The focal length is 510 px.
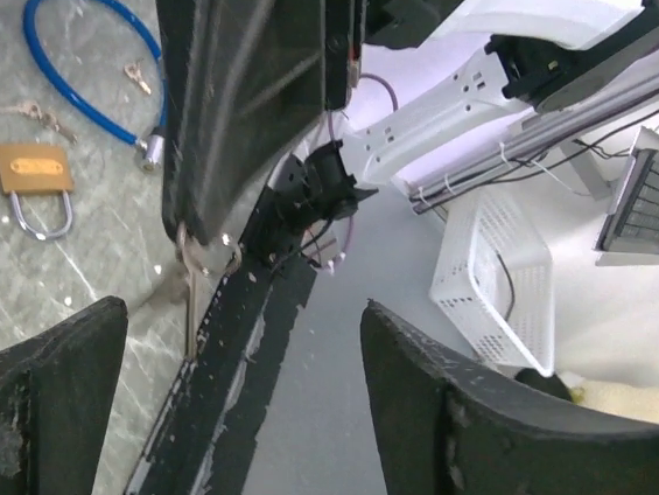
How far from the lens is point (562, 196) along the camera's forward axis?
3.628 ft

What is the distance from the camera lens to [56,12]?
0.554 metres

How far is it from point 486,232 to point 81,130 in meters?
0.850

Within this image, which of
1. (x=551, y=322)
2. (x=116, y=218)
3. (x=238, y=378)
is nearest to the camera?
(x=116, y=218)

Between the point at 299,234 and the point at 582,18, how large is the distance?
0.410 meters

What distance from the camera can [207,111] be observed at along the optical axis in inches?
5.20

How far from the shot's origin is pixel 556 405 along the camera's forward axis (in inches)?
3.15

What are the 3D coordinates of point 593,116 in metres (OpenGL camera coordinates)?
(0.391, 0.197, -0.809)

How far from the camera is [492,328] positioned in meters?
0.892

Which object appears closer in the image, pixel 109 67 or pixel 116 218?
pixel 116 218

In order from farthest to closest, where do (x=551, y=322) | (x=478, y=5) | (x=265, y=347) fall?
1. (x=551, y=322)
2. (x=265, y=347)
3. (x=478, y=5)

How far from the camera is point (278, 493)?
1.792ft

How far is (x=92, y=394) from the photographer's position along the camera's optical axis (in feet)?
0.372

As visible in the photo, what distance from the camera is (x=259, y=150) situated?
163 mm

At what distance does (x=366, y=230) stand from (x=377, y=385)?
72.6 cm

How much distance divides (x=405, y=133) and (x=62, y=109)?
1.236ft

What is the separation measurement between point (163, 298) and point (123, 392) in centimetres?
11.0

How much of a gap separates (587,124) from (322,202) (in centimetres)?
46.1

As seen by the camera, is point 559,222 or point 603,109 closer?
point 603,109

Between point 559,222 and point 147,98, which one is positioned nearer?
point 147,98

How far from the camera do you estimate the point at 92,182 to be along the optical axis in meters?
0.513

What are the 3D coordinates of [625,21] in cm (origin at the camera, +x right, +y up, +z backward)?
(21.9, 16.9, -40.6)

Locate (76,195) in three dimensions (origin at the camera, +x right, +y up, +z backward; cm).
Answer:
(-26.3, 5.4, -49.4)
